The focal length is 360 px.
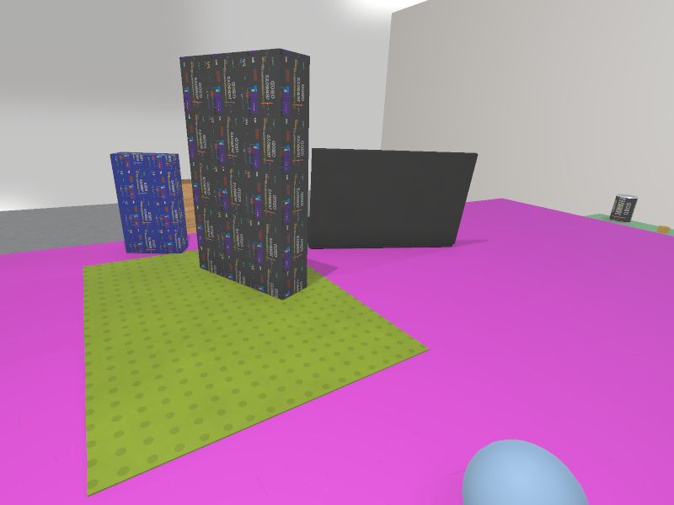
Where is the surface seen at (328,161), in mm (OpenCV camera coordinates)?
(-14, -156, 619)

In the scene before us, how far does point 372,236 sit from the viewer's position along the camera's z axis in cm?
70.7

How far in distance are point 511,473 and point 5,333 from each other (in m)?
0.51

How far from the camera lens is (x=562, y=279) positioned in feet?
2.00

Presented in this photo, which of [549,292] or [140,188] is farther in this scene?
[140,188]

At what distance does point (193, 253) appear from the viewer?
0.65m

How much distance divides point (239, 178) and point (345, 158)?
0.21 meters

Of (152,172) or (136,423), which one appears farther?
(152,172)

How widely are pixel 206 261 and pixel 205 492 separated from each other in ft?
1.26

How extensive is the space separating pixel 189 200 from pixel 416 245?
156.0cm

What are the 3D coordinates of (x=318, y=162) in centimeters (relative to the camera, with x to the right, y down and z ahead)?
(-3.1, -15.5, 61.8)

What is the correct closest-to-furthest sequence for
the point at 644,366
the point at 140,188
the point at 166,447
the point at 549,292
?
the point at 166,447, the point at 644,366, the point at 549,292, the point at 140,188

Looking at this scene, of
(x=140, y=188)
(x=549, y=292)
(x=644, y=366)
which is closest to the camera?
(x=644, y=366)

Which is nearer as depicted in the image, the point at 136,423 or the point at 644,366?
the point at 136,423

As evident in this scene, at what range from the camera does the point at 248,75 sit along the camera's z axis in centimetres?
42.7

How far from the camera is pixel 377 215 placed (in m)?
0.69

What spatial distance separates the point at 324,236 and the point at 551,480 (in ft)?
1.77

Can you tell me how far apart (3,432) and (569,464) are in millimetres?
437

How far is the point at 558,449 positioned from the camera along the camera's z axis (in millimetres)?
287

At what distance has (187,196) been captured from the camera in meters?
1.93

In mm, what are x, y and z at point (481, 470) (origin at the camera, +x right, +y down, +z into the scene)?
(83, 125, 207)

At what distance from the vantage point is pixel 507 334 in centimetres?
44.3

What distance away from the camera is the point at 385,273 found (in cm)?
60.7
